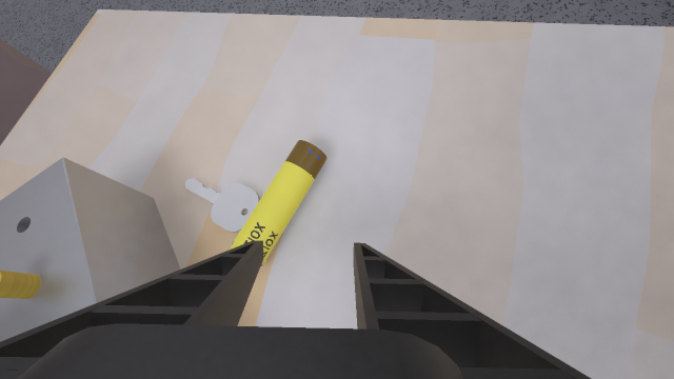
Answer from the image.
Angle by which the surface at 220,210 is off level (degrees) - 0°
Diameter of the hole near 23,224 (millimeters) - 7 mm
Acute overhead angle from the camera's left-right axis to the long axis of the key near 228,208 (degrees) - 28°
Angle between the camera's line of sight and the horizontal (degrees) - 64°
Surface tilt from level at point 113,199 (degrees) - 90°
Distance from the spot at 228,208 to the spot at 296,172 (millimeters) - 48 mm
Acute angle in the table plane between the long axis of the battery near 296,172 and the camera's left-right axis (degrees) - 60°
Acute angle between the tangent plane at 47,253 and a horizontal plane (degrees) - 0°
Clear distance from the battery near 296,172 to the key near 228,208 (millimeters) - 6 mm
